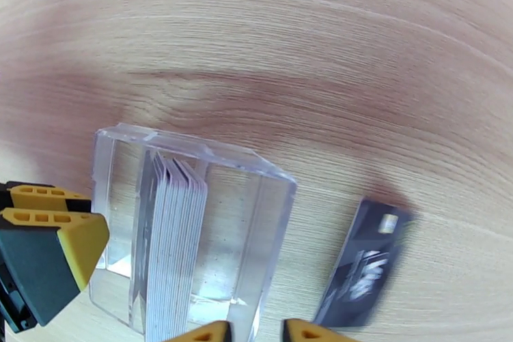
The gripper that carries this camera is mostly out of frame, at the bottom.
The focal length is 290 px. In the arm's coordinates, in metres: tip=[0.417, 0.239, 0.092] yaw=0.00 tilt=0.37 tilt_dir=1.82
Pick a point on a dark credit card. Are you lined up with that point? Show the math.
Dark credit card: pixel (373, 244)
Going straight down, the gripper lands at: (272, 252)
Gap right in the picture ~ 0.064 m
Gap up in the picture ~ 0.004 m
Picture right, in the arm's axes = (cos(yaw), sin(yaw)) = (cos(0.00), sin(0.00)) = (1.000, 0.000)
Picture up, in the arm's axes = (-sin(yaw), cos(yaw)) = (0.000, 1.000)
Move = gap right * picture right + gap up * picture up = 0.064 * (1.000, 0.000) + 0.004 * (0.000, 1.000) = (0.064, 0.004) m
Goal = tip + move = (0.417, 0.239) + (0.064, 0.004) = (0.481, 0.243) m
Distance to move = sqrt(0.064**2 + 0.004**2) = 0.064 m
Lined up (within 0.02 m)? 0.064 >= 0.02, so no
